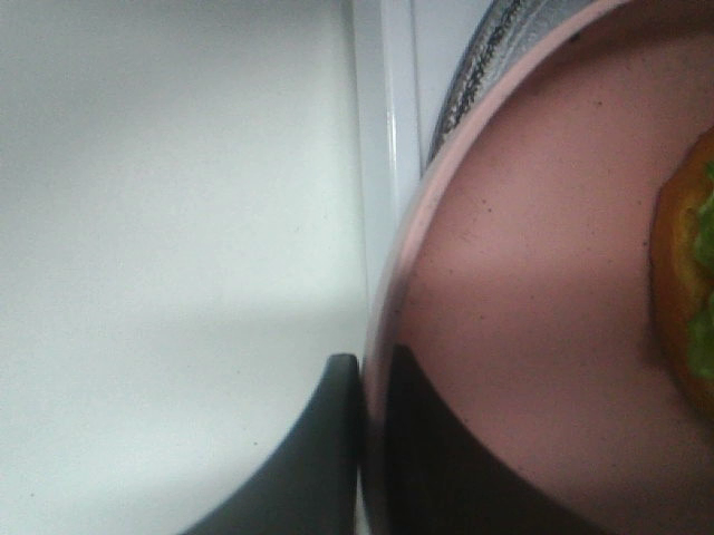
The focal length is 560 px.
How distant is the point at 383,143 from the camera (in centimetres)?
14.7

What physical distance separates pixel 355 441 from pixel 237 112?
4.80 inches

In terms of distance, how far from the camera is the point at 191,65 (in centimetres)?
17.6

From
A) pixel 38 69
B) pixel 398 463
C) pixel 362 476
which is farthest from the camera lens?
pixel 38 69

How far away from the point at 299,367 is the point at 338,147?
0.07m

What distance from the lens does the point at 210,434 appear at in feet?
0.58

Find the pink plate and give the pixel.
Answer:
(537, 244)

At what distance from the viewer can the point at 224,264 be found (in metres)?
0.18

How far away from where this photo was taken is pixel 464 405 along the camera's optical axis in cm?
13.5

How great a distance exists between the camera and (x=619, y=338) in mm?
148

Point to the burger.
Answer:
[690,290]

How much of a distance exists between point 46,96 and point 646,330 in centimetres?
18.1

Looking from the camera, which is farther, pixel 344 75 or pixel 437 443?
pixel 344 75

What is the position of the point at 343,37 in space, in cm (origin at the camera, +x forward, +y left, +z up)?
(18.5, 0.5, 7.0)

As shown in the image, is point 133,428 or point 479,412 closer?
point 479,412

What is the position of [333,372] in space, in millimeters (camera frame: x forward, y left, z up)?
(104, 5, -23)

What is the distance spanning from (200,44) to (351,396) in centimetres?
13.0

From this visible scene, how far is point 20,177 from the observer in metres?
0.17

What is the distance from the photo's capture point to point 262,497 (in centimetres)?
6.8
